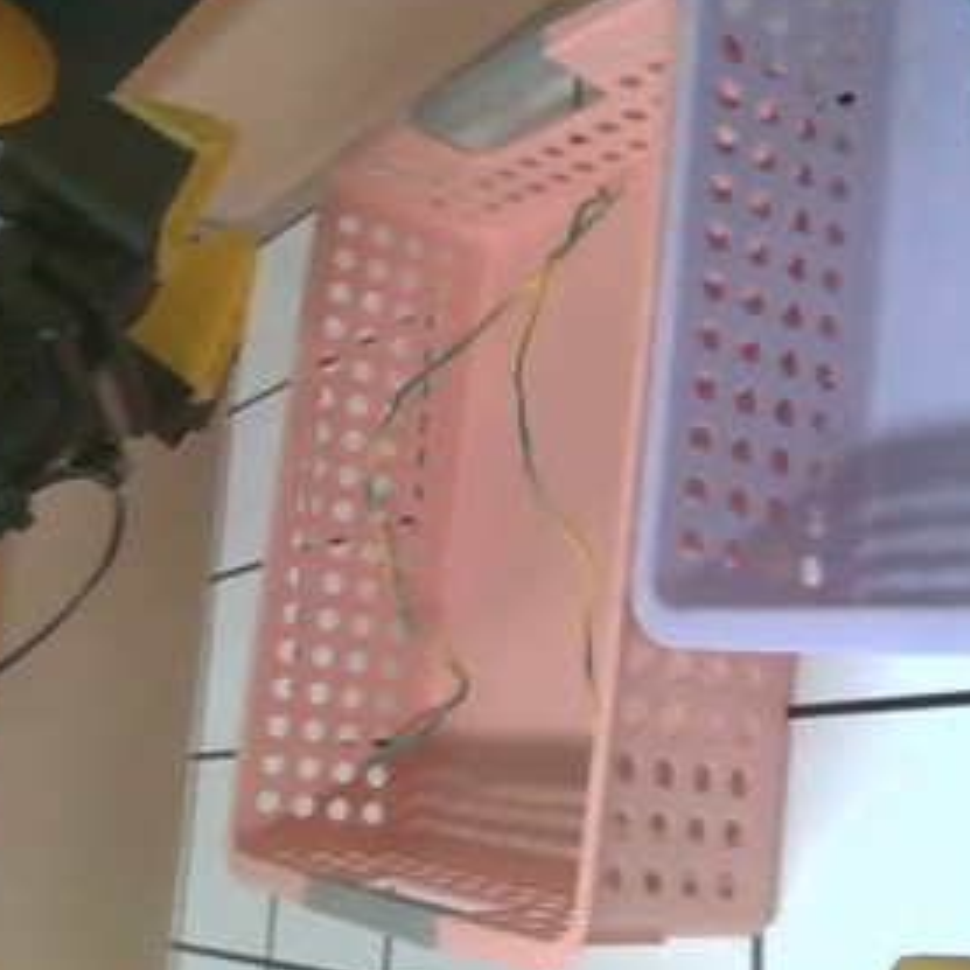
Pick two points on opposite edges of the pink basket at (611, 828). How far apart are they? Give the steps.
True span ≈ 29.2 cm
Edges: (492, 960), (587, 12)
Span in pixels = √((587 − 492)² + (960 − 12)²) = 953 px
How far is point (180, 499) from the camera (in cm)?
85.7
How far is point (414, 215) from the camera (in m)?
0.59
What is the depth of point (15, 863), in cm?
77.4
